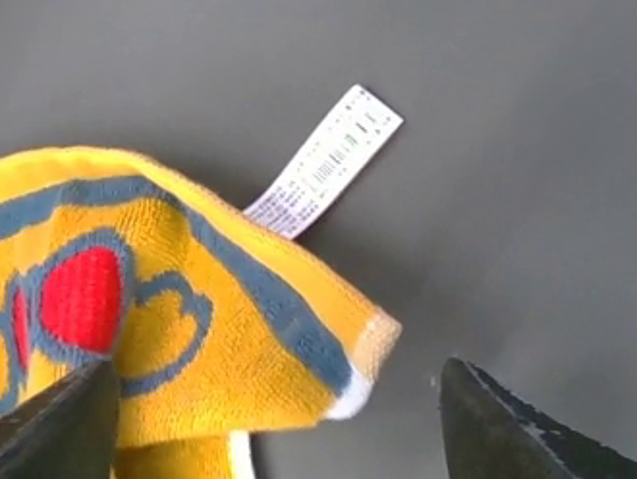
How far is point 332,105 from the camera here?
0.198 m

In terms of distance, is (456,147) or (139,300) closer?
(456,147)

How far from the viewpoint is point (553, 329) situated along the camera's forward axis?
6.99 inches

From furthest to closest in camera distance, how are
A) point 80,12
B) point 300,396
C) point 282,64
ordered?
point 80,12 > point 282,64 > point 300,396

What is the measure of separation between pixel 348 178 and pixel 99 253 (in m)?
0.069

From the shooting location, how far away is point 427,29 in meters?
0.189

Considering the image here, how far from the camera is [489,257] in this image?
183mm

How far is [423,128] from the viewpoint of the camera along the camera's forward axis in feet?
0.622

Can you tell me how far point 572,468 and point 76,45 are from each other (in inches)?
7.63

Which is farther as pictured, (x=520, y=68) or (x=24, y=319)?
(x=24, y=319)

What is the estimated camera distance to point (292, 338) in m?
0.179

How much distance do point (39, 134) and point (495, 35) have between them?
14.0cm

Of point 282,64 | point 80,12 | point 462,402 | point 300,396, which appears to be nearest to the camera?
point 462,402

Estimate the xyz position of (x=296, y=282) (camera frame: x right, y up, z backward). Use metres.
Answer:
(-0.005, -0.010, -0.176)

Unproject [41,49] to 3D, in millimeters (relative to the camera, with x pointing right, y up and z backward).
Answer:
(-86, 59, -235)

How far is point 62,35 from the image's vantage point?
0.232 meters

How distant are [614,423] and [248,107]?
0.122 m

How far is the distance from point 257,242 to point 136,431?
0.065m

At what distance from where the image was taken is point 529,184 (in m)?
0.180

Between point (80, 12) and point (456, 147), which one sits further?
point (80, 12)

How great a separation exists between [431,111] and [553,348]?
64 mm

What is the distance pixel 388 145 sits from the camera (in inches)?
7.59

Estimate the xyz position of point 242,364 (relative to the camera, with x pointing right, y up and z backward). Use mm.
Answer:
(-19, -31, -186)
